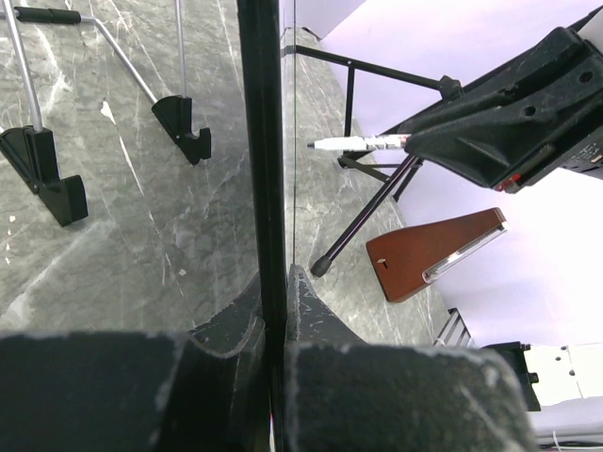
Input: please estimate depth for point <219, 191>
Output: 15.8 inches
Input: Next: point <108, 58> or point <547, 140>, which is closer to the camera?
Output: Point <547, 140>
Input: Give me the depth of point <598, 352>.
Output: 17.6 inches
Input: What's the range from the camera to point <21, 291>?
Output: 9.0 inches
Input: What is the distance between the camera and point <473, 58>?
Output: 28.5 inches
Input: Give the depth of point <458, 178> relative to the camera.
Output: 30.5 inches
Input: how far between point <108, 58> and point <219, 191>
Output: 6.6 inches
